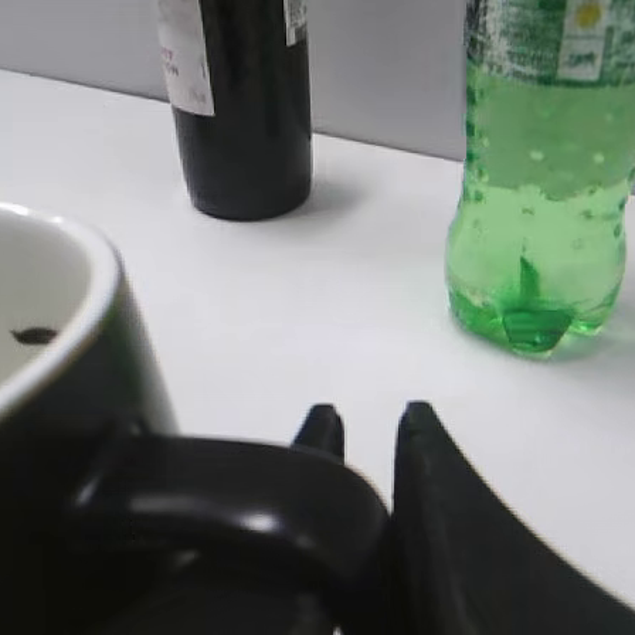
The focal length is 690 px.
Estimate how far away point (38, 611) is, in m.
0.065
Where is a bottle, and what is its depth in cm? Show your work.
Location: (235, 55)
Edge pixels: (174, 111), (310, 105)
Span in pixels = √((310 - 174)² + (111 - 105)²) = 136 px
Actual span ≈ 5.7 cm
Depth = focal length · actual span / span in pixels = 690 · 5.7 / 136 = 28.9 cm
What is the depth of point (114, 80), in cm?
45.7
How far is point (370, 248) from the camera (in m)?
0.291
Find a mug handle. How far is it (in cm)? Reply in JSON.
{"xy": [282, 520], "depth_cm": 6.8}
